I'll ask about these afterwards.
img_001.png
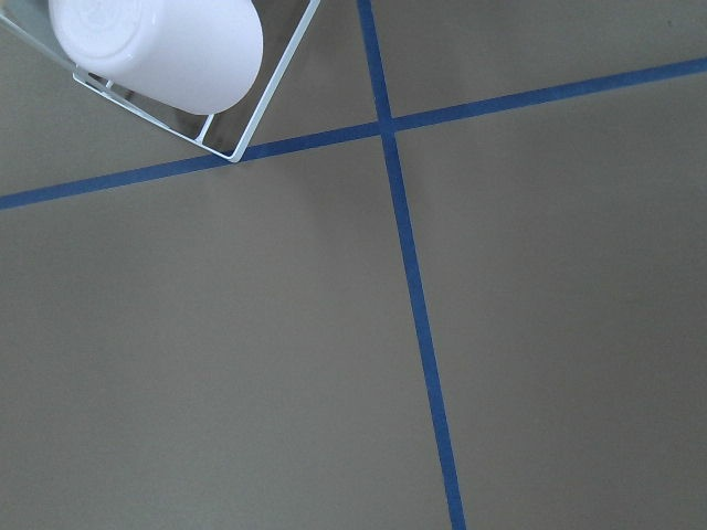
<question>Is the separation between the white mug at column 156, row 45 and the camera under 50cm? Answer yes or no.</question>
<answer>yes</answer>
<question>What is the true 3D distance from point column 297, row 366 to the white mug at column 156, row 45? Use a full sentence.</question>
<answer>The straight-line distance between point column 297, row 366 and the white mug at column 156, row 45 is 23.1cm.</answer>
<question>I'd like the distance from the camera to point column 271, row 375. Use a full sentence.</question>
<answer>Measured from the camera, point column 271, row 375 is 37.5cm away.</answer>
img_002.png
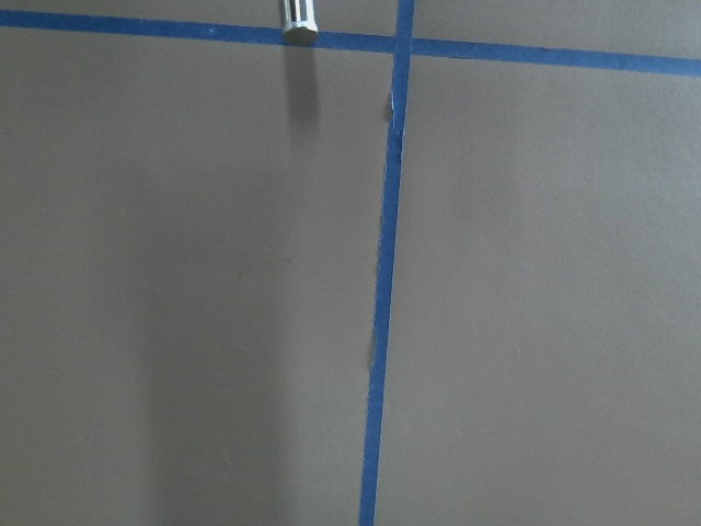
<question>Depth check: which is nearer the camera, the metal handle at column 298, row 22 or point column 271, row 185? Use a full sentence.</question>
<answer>Of the two, the metal handle at column 298, row 22 and point column 271, row 185, the one nearest the camera is the metal handle at column 298, row 22.</answer>
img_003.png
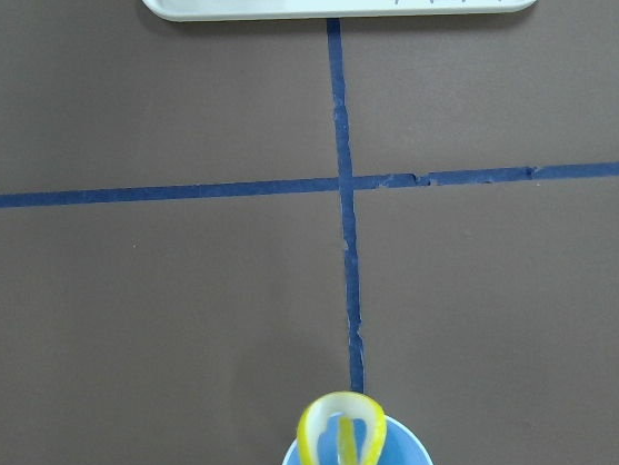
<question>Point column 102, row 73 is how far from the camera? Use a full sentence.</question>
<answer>Measured from the camera, point column 102, row 73 is 38.5cm away.</answer>
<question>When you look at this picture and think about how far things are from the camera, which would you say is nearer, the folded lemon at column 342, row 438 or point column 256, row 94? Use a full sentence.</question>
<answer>Measured from the camera, the closer of the folded lemon at column 342, row 438 and point column 256, row 94 is the folded lemon at column 342, row 438.</answer>
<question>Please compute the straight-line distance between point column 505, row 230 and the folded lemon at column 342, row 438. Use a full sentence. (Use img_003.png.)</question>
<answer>The distance from point column 505, row 230 to the folded lemon at column 342, row 438 is 19.5cm.</answer>
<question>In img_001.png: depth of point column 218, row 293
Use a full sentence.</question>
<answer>Along the camera's viewing axis, point column 218, row 293 is 37.8cm out.</answer>
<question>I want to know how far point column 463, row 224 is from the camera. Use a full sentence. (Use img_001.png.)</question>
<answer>Seen from the camera, point column 463, row 224 lies at a depth of 36.6cm.</answer>
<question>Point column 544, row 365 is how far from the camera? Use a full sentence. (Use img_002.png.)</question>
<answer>Point column 544, row 365 appears at a camera distance of 32.7cm.</answer>
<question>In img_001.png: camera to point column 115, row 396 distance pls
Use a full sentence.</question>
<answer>The picture puts point column 115, row 396 at a depth of 38.3cm.</answer>
